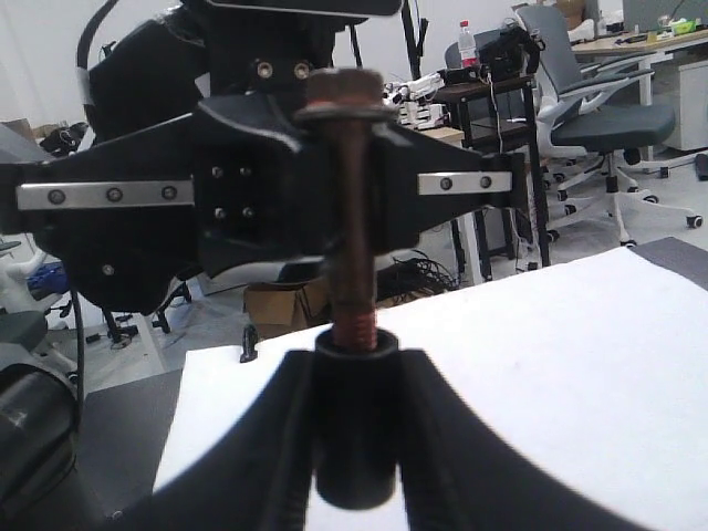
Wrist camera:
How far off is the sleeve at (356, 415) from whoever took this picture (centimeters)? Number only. 10.4
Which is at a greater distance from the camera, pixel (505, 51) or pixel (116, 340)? pixel (116, 340)
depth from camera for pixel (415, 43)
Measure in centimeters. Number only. 191.9
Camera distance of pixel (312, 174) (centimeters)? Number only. 10.5
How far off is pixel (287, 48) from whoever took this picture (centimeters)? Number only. 18.9
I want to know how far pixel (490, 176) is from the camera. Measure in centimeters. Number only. 19.2
